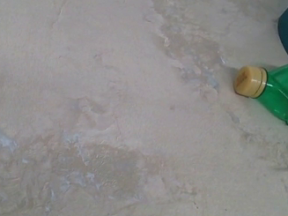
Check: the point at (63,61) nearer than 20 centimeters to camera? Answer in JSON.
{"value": false}
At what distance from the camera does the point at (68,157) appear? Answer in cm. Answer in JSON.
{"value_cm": 24.2}
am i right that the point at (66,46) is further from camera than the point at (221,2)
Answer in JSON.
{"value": false}
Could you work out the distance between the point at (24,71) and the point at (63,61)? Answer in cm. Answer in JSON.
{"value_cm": 3.8}
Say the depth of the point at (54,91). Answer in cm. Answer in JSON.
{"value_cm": 26.8}
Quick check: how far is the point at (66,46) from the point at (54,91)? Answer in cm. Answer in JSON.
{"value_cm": 5.3}
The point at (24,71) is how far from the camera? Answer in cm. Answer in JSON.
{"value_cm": 26.5}
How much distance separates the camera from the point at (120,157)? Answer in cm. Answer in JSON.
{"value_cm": 26.3}
